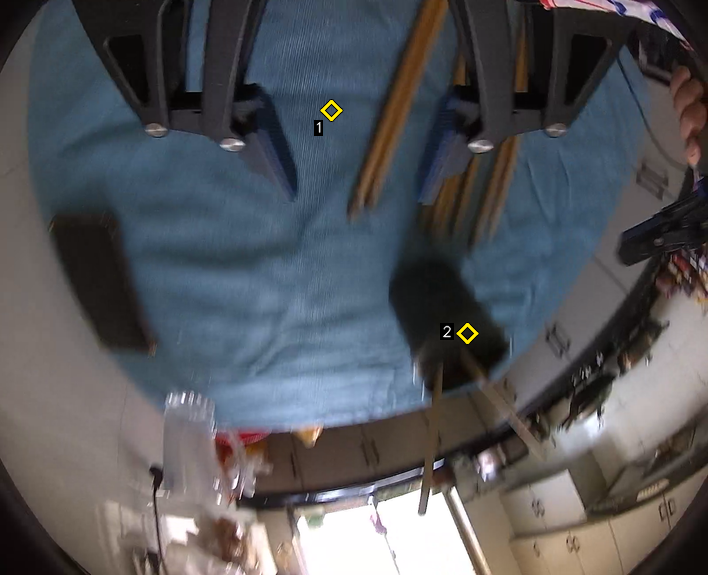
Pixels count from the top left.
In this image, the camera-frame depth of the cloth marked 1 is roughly fifteen centimetres.
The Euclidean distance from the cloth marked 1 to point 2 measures seventeen centimetres.
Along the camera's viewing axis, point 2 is eighteen centimetres out.
